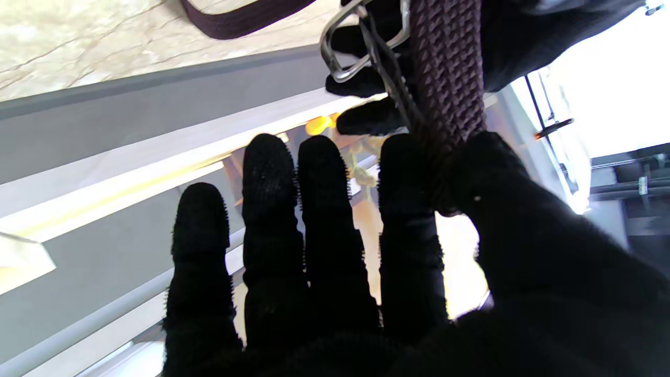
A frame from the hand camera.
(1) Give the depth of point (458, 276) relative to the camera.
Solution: Approx. 608 millimeters.
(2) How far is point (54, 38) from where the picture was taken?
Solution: Approx. 248 millimeters.
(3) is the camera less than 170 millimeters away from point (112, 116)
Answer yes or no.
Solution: No.
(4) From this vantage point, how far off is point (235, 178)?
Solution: Approx. 402 millimeters.
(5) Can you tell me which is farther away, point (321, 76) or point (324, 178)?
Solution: Point (321, 76).
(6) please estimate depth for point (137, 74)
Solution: Approx. 370 millimeters.
